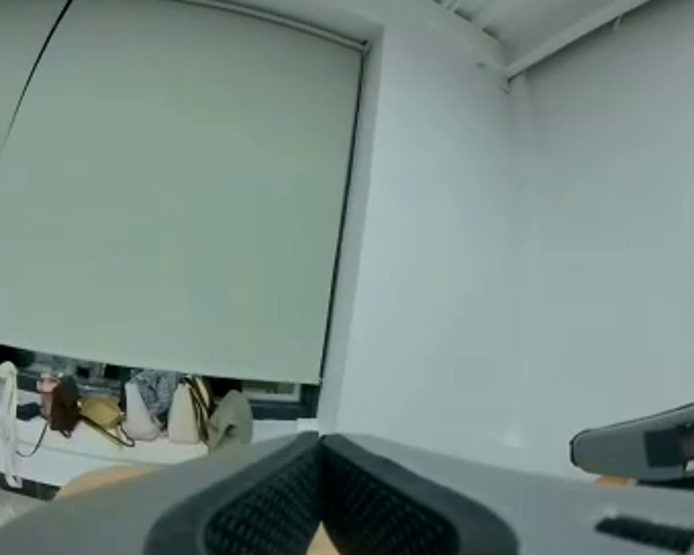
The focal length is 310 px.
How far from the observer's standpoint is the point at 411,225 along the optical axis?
150.1cm

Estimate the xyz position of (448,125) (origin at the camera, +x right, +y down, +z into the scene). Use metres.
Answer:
(0.594, -0.881, 1.668)

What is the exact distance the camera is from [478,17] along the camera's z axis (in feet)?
5.551

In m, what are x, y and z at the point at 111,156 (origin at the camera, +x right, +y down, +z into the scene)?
(-1.055, -0.563, 1.123)

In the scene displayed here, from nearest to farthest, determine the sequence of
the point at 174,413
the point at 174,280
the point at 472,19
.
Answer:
the point at 174,413
the point at 174,280
the point at 472,19

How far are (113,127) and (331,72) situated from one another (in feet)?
3.961

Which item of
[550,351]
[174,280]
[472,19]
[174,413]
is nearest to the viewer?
[174,413]

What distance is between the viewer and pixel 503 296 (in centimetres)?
175.0

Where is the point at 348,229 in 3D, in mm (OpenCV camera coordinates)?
(6, -243, 1546)

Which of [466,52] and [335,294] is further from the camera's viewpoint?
[466,52]

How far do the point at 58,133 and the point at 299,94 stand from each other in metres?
1.227

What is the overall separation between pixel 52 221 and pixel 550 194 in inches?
103.68

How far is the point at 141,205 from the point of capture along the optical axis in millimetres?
1180

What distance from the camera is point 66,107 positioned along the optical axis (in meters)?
1.025

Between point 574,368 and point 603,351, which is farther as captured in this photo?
point 574,368

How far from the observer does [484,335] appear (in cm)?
166.7

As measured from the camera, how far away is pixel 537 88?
1807mm

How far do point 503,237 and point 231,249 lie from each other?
1.539m

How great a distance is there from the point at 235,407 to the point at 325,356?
50.9 centimetres

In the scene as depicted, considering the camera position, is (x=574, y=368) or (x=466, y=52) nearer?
(x=574, y=368)

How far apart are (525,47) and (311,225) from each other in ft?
6.362

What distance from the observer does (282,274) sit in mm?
1433

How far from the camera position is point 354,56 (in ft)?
5.514
